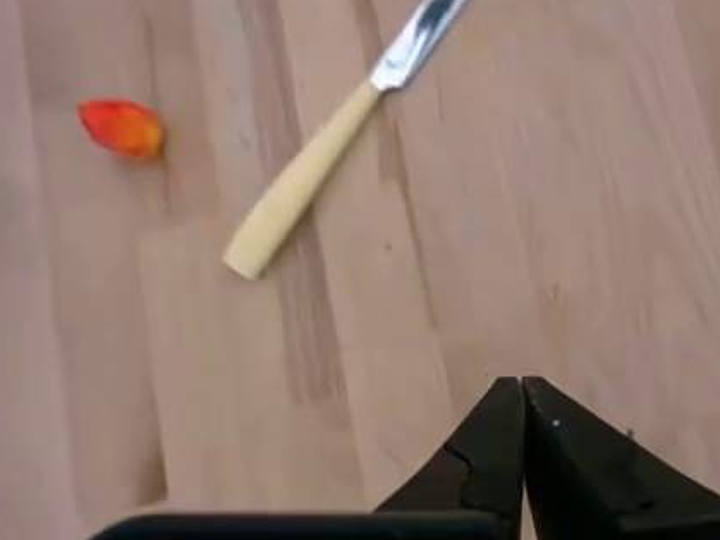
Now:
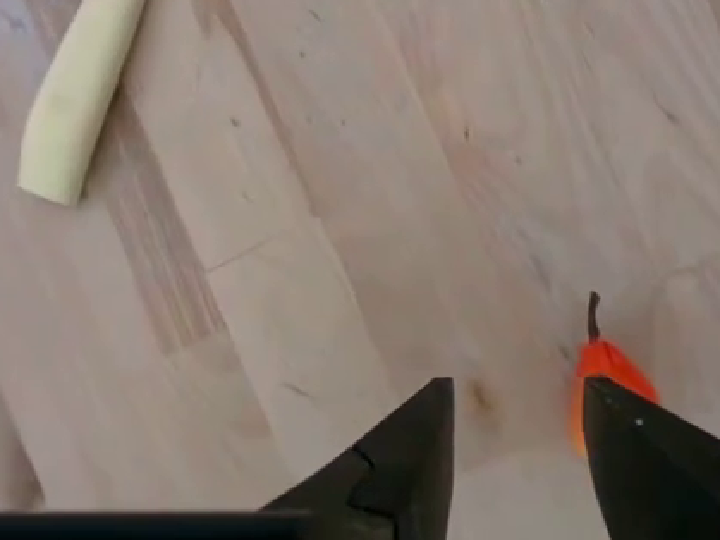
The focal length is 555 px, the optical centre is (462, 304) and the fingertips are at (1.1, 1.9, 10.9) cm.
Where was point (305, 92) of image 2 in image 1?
[444, 237]
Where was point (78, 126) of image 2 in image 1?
[280, 228]
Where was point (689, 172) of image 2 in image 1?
[708, 354]
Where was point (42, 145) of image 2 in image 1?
[250, 236]
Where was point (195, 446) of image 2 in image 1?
[299, 481]
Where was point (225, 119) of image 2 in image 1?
[382, 244]
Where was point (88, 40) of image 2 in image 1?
[302, 173]
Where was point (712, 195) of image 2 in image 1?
out of view
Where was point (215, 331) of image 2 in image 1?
[337, 394]
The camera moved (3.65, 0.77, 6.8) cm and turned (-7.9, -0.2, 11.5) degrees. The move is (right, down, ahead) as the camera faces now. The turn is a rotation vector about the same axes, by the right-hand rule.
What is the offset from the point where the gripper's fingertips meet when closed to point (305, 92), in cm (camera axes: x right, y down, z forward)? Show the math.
In image 1: (444, 237)
Lens distortion: small
With the camera's turn undone = (444, 237) rotated by (7.9, 0.2, -11.5) degrees = (424, 163)
Shift in x = 424 − 305 = 119 px
Pixels from centre = 424 − 462 = -38 px
Depth = (focal length × move right − pixels from centre × move ahead) / shift = (555 × 3.65 − (-38) × 6.8) / 119 = (2025.75 − (-258.4)) / 119 = 2284.15 / 119 = 19.2 cm
Right of the camera = (x − centre x) × depth / focal length = (305 − 462) × 19.2 / 555 = -5.4 cm
Down from the camera = (y − centre y) × depth / focal length = (92 − 304) × 19.2 / 555 = -7.3 cm
From the fingertips = (right, down, depth) − fingertips = (-5.4, -7.3, 19.2) − (1.1, 1.9, 10.9) = (-6.5, -9.2, 8.3) cm
Would the fingertips close on that exact spot? no
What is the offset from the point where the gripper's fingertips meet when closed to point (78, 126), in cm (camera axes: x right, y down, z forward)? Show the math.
In image 1: (280, 228)
Lens distortion: small
With the camera's turn undone = (280, 228) rotated by (7.9, 0.2, -11.5) degrees = (258, 188)
Shift in x = 258 − 78 = 180 px
Pixels from centre = 258 − 462 = -204 px
Depth = (focal length × move right − pixels from centre × move ahead) / shift = (555 × 3.65 − (-204) × 6.8) / 180 = (2025.75 − (-1387.2)) / 180 = 3412.95 / 180 = 19.0 cm
Right of the camera ≈ -13.3 cm
Down from the camera ≈ -6.2 cm
From the fingertips = (right, down, depth) − fingertips = (-13.3, -6.2, 19.0) − (1.1, 1.9, 10.9) = (-14.4, -8.1, 8.1) cm
Would the fingertips close on that exact spot? no
